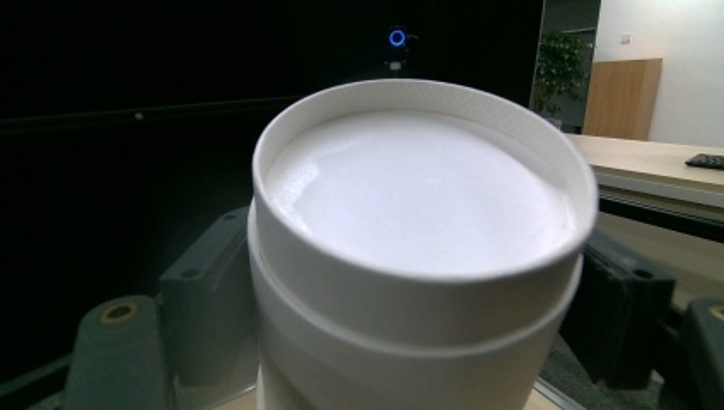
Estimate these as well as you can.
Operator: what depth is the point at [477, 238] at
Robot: 6.9 cm.
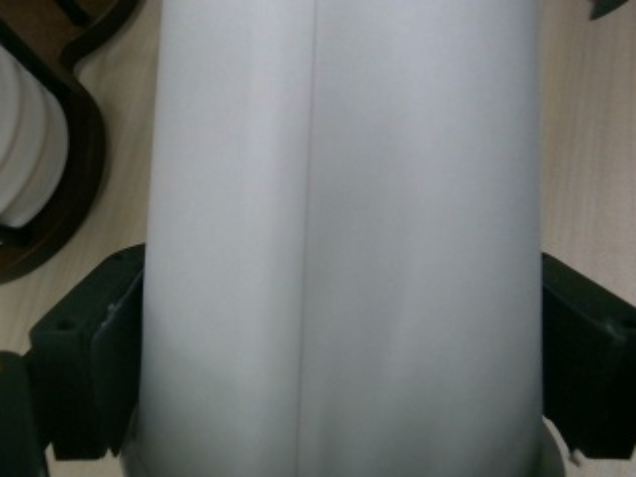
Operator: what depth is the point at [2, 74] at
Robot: 13.7 cm.
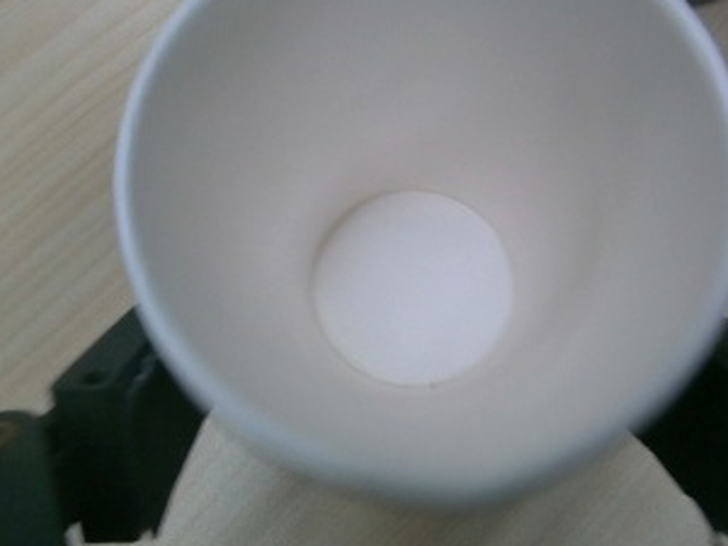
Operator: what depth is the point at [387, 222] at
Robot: 15.2 cm.
